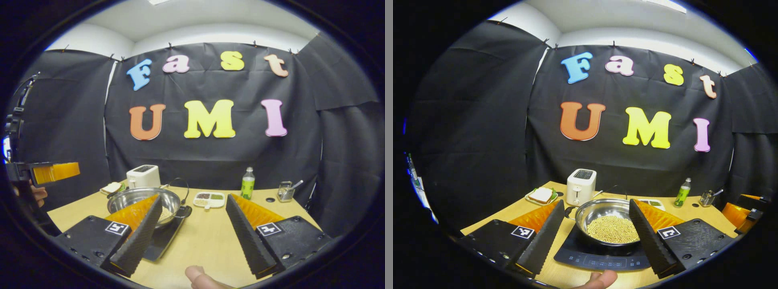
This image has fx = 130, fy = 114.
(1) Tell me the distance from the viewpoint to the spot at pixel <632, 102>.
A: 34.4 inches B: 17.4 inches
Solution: A
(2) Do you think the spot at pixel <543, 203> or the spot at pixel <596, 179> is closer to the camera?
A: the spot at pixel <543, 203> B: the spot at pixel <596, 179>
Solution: A
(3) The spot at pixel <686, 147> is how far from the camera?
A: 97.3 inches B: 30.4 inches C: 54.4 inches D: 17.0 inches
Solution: B
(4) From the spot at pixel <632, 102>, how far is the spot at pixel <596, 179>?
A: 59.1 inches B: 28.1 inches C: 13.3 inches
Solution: B
